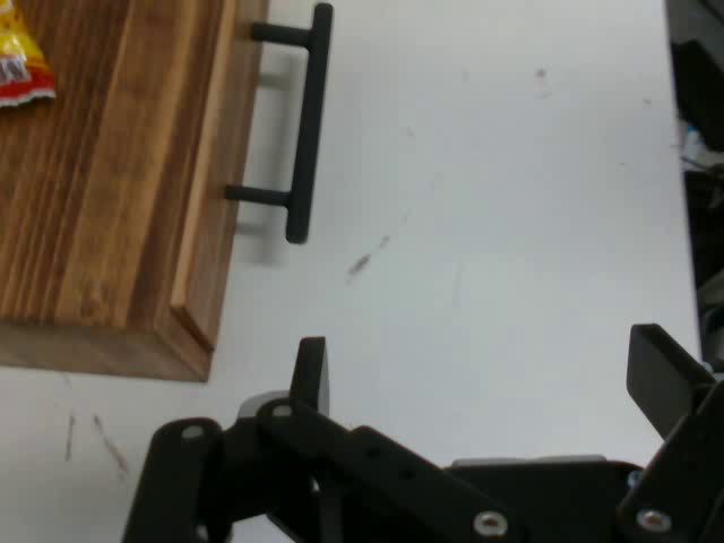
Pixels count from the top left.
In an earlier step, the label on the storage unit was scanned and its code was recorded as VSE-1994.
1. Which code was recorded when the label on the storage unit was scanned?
The recorded code was VSE-1994.
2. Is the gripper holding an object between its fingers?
No, the space between the gripper's fingers is empty.
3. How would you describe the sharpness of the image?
Slightly soft and blurry.
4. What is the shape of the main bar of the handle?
The main bar of the handle is long, straight and narrow.
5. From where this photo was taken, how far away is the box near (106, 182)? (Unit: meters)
approximately 0.352 m
